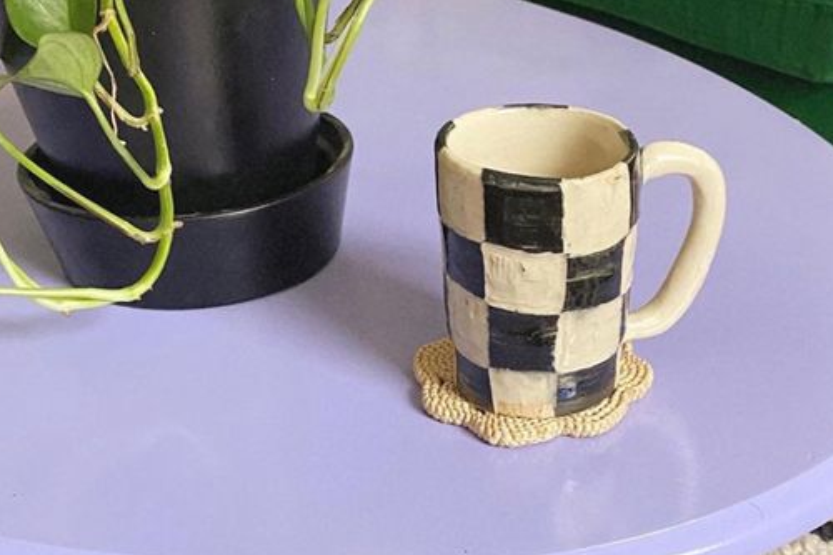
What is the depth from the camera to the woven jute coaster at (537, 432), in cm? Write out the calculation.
Edge pixels: (412, 373), (652, 384)
Real size across the view ≈ 10.5 cm
Size in the image = √((652 - 412)² + (384 - 373)²) = 240 px
Focal length ≈ 1340 px
Distance from the camera = focal length · real size / size in the image = 1340 · 10.5 / 240 = 58.6 cm
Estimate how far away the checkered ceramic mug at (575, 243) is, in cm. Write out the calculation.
Edge pixels: (552, 104), (552, 420)
Real size across the view ≈ 13.1 cm
Size in the image = 420 - 104 = 316 px
Distance from the camera = focal length · real size / size in the image = 1340 · 13.1 / 316 = 55.6 cm
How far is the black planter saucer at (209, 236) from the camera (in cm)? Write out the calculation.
Edge pixels: (32, 212), (352, 155)
Real size across the view ≈ 15.7 cm
Size in the image = √((352 - 32)² + (212 - 155)²) = 325 px
Distance from the camera = focal length · real size / size in the image = 1340 · 15.7 / 325 = 64.7 cm
